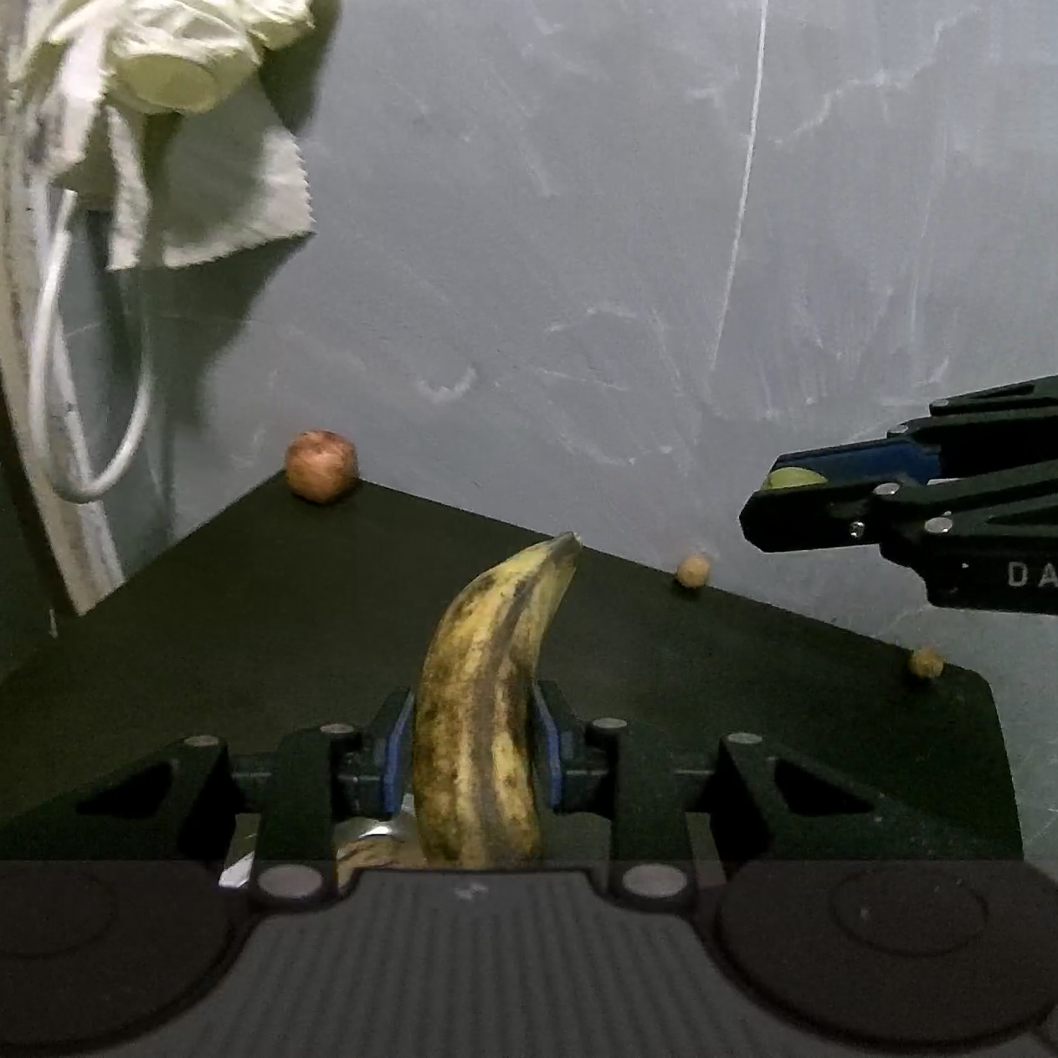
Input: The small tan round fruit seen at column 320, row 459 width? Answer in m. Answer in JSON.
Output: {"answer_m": 0.064}
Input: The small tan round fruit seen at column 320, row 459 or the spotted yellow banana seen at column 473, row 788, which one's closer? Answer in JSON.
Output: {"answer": "spotted yellow banana"}
